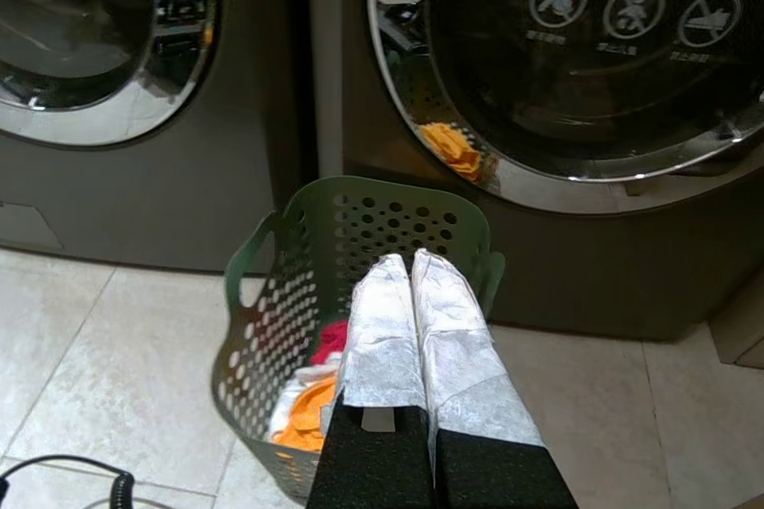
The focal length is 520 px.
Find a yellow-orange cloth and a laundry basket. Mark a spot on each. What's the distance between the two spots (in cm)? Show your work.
Yellow-orange cloth: at (445, 137), depth: about 65.5 cm
Laundry basket: at (355, 218), depth: about 77.8 cm
Offset in the image plane: about 14.6 cm
Depth offset = 77.8 - 65.5 = 12.3 cm
Distance = sqrt(offset in the image plane^2 + depth offset^2) = sqrt(14.6^2 + 12.3^2) = 19.1 cm
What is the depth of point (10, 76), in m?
0.705
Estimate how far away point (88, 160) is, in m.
0.795
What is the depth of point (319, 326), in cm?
90.1
